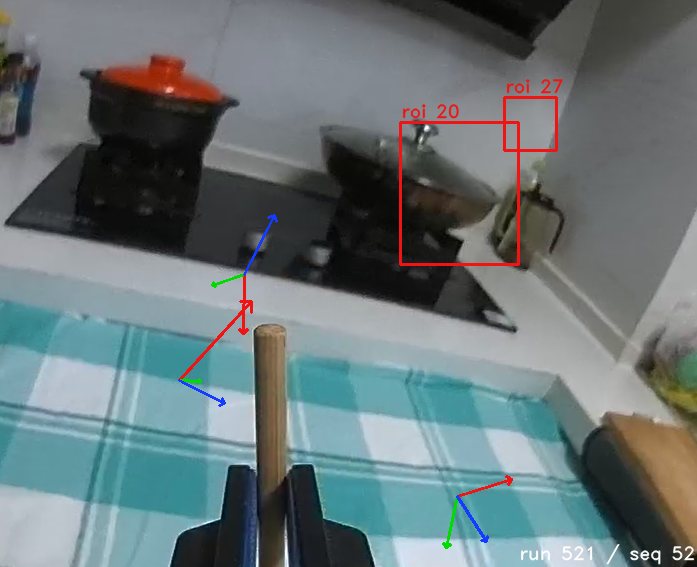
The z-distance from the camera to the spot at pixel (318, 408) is 57.3 cm.
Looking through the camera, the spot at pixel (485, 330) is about 78.8 cm away.
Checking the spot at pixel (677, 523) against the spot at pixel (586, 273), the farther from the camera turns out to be the spot at pixel (586, 273).
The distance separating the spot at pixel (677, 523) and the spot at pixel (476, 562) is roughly 25.3 cm.
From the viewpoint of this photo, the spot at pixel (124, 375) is 50.2 cm away.
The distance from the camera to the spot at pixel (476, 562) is 45.1 cm.
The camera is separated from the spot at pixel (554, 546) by 50.2 cm.
